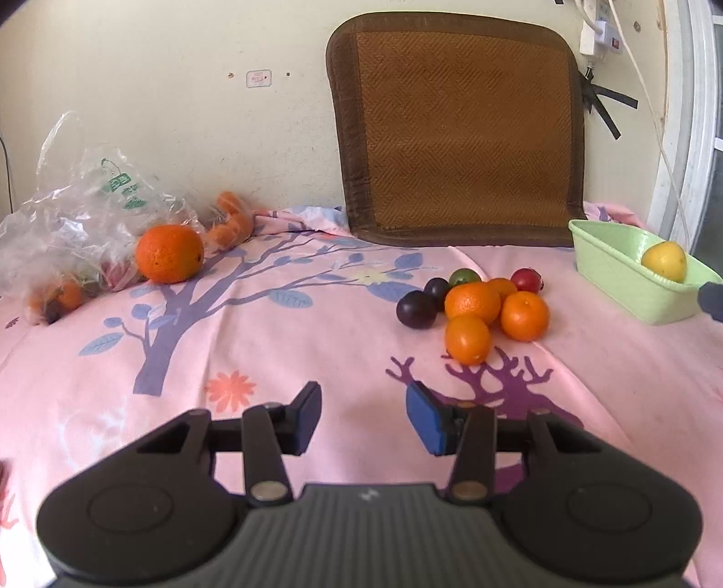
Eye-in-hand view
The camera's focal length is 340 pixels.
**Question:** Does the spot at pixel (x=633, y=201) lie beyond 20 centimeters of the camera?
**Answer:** Yes

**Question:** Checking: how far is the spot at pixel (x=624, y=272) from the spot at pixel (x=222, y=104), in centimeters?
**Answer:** 50.6 centimeters

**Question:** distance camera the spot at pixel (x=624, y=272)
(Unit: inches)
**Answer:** 9.8 inches

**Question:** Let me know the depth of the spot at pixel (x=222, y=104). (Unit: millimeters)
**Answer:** 375 millimeters

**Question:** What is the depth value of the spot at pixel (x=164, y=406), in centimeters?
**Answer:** 17.2 centimeters

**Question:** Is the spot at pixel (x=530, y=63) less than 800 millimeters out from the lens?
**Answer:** Yes

